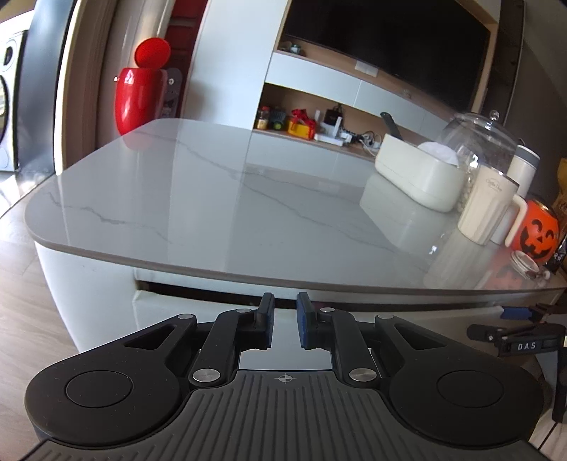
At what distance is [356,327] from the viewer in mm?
87

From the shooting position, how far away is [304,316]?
105mm

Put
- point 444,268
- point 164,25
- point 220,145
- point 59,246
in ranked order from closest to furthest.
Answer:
point 59,246 → point 444,268 → point 220,145 → point 164,25

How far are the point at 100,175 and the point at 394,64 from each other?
194.7 cm

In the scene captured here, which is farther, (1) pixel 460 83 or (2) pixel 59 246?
(1) pixel 460 83

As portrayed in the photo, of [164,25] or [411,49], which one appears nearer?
[164,25]

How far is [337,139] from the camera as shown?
184.7cm

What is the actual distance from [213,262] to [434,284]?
21.9 cm

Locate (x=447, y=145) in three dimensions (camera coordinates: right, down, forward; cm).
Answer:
(42.0, -22.5, 56.1)

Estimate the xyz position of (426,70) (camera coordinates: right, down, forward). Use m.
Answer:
(1.068, -1.223, 1.504)

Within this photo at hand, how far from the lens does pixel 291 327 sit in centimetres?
18.9

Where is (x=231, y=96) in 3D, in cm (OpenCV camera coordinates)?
(-30.8, -80.5, 139.4)

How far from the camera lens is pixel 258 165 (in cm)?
42.0

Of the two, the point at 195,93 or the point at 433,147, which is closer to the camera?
the point at 433,147

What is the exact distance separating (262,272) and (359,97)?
166.5cm

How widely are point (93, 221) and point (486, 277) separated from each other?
1.551 feet

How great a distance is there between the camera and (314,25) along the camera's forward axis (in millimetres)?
1290

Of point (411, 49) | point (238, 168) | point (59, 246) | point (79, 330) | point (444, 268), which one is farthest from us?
point (411, 49)

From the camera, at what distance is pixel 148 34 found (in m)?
0.97

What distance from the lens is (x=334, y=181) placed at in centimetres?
45.0

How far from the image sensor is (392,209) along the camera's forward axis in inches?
16.30

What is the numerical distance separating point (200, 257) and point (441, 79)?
223.5 centimetres

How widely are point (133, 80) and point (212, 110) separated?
570 millimetres
